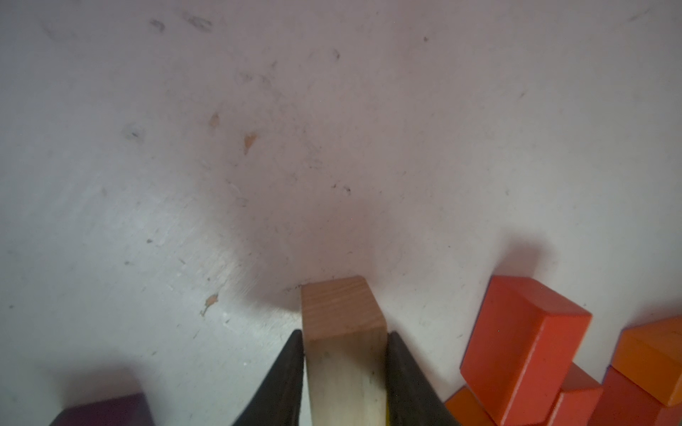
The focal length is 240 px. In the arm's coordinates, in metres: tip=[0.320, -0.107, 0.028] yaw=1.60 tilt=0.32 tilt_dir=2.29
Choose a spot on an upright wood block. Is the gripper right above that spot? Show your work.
Upright wood block: at (342, 313)
Spot straight below the gripper: (341, 344)
Offset right in the image ~ -0.001 m
Offset up in the image ~ 0.016 m
Image right, in the arm's axes = (cos(yaw), sin(yaw)) = (cos(1.60), sin(1.60)) = (-0.029, 1.000)
Image up, in the arm's axes = (-sin(yaw), cos(yaw)) = (-1.000, -0.029)
Move = offset right * image right + offset up * image up = -0.001 * (-0.029, 1.000) + 0.016 * (-1.000, -0.029) = (-0.016, -0.001) m
Goal = tip + move = (0.320, -0.107) + (-0.016, -0.001) = (0.304, -0.108) m
Distance to move = sqrt((-0.016)**2 + (-0.001)**2) = 0.016 m
Lined up (within 0.02 m)? 0.016 < 0.02, so yes
